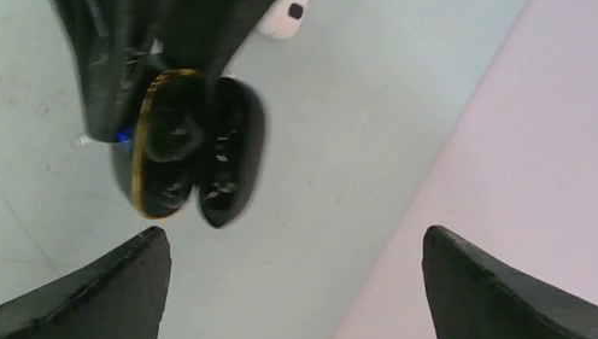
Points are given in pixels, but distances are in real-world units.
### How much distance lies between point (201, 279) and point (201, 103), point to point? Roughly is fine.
40 centimeters

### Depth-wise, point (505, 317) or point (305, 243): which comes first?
point (505, 317)

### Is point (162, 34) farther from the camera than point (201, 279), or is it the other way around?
point (201, 279)

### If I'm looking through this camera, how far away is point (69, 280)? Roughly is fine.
10 centimeters

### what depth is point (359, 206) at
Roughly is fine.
69 centimeters

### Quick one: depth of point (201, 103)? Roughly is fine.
16 centimeters

